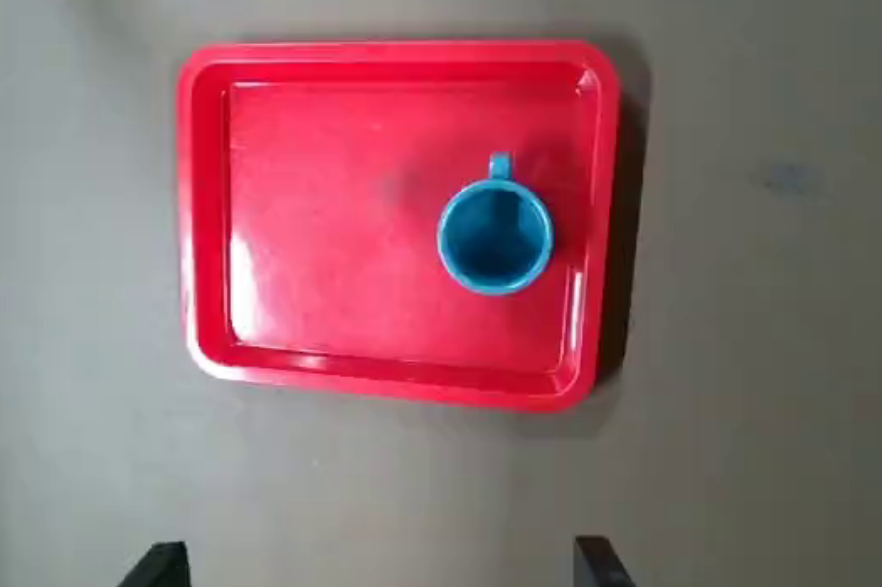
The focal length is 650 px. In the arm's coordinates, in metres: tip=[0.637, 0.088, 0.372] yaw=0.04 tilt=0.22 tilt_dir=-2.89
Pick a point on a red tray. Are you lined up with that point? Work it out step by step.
Red tray: pixel (303, 295)
Where the gripper would land: (515, 311)
Error right in the picture ~ -0.175 m
Error up in the picture ~ 0.009 m
Picture right, in the arm's axes = (cos(yaw), sin(yaw)) = (cos(0.04), sin(0.04)) = (0.999, 0.040)
Picture up, in the arm's axes = (-sin(yaw), cos(yaw)) = (-0.040, 0.999)
Move = error right * picture right + error up * picture up = -0.175 * (0.999, 0.040) + 0.009 * (-0.040, 0.999) = (-0.175, 0.002) m
Target = tip + move = (0.637, 0.088) + (-0.175, 0.002) = (0.462, 0.090) m
Length of the move = sqrt((-0.175)**2 + 0.002**2) = 0.175 m
Lined up (within 0.02 m)? 0.175 >= 0.02, so no
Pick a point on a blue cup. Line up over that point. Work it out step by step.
Blue cup: pixel (494, 236)
Where the gripper would land: (515, 311)
Error right in the picture ~ -0.017 m
Error up in the picture ~ 0.059 m
Picture right, in the arm's axes = (cos(yaw), sin(yaw)) = (cos(0.04), sin(0.04)) = (0.999, 0.040)
Picture up, in the arm's axes = (-sin(yaw), cos(yaw)) = (-0.040, 0.999)
Move = error right * picture right + error up * picture up = -0.017 * (0.999, 0.040) + 0.059 * (-0.040, 0.999) = (-0.019, 0.058) m
Target = tip + move = (0.637, 0.088) + (-0.019, 0.058) = (0.618, 0.146) m
Length of the move = sqrt((-0.019)**2 + 0.058**2) = 0.061 m
Already lined up (within 0.02 m)? 0.061 >= 0.02, so no
